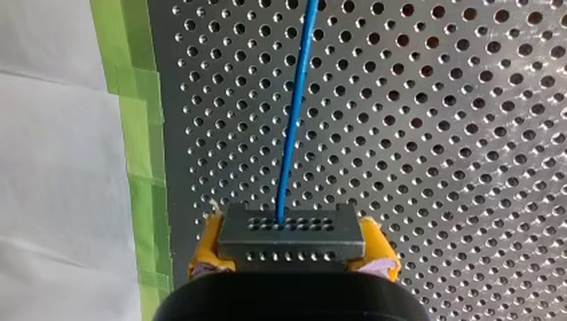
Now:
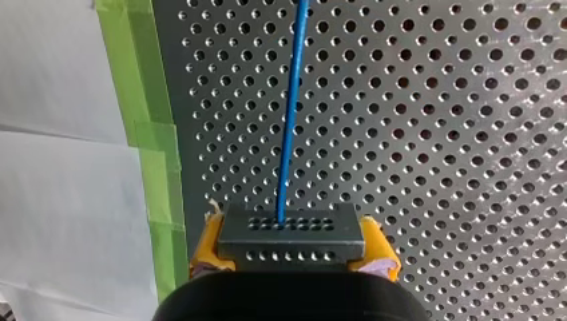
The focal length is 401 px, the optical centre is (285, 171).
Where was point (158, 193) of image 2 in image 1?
[139, 145]
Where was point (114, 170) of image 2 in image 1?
[92, 118]
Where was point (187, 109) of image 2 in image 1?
[172, 55]
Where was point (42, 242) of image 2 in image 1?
[16, 191]
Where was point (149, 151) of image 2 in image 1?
[129, 99]
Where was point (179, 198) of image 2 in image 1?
[161, 152]
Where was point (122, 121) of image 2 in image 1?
[102, 65]
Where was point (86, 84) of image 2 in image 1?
[64, 22]
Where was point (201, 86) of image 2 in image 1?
[188, 31]
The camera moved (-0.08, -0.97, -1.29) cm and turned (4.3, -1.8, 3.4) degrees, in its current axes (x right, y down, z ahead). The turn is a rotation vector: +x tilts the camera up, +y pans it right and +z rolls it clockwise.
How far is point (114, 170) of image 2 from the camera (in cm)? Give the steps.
In image 1: (92, 118)
Lens distortion: small
Without the rotation = (92, 118) rotated by (-4.3, 1.8, -3.4) degrees = (107, 160)
Parallax in y = 160 - 170 = -10 px
Pixels from centre = 160 - 171 = -11 px
Depth = (focal length * move down - pixels from centre * move ahead) / parallax = (401 * (-0.97) - (-11) * (-1.29)) / (-10) = (-388.97 - 14.19) / (-10) = -403.16 / (-10) = 40.3 cm
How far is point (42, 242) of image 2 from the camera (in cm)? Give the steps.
In image 1: (16, 191)
Lens distortion: small
Without the rotation = (16, 191) rotated by (-4.3, 1.8, -3.4) degrees = (34, 236)
Parallax in x = 34 - 42 = -8 px, too small to triangulate
Depth ~ 48.7 cm
